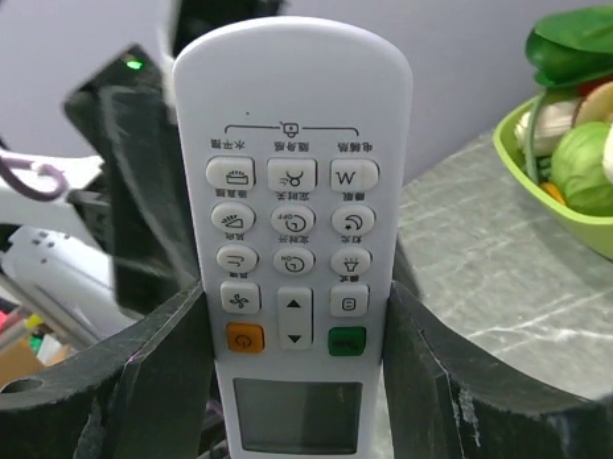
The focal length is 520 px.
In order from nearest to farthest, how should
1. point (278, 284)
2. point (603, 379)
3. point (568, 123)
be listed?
point (278, 284)
point (603, 379)
point (568, 123)

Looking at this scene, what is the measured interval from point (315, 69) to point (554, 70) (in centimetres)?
56.5

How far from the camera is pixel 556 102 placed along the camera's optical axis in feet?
1.95

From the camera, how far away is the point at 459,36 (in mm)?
768

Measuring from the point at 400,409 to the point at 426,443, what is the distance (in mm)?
24

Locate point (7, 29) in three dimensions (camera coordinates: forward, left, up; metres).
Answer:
(0.646, 0.371, 0.249)

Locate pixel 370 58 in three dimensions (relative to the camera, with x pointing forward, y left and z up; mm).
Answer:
(99, -12, 33)

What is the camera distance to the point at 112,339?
9.9cm

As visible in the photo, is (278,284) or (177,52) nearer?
(278,284)

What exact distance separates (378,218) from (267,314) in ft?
0.13

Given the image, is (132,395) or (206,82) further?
(206,82)

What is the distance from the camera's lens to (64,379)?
0.257 ft

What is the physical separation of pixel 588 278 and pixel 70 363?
19.88 inches

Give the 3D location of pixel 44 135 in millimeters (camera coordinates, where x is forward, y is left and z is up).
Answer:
(703, 353, 127)

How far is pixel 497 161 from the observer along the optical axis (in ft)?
2.35

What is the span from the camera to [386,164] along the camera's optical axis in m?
0.11

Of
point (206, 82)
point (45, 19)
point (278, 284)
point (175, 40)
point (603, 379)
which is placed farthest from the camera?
point (45, 19)

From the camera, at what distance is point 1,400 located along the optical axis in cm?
6.4

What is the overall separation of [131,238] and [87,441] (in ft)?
0.56

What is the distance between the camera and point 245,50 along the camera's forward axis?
9.9 centimetres

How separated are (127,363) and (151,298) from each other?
0.15 meters

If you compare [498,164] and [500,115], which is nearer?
[498,164]

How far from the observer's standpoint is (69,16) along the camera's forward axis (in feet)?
2.14
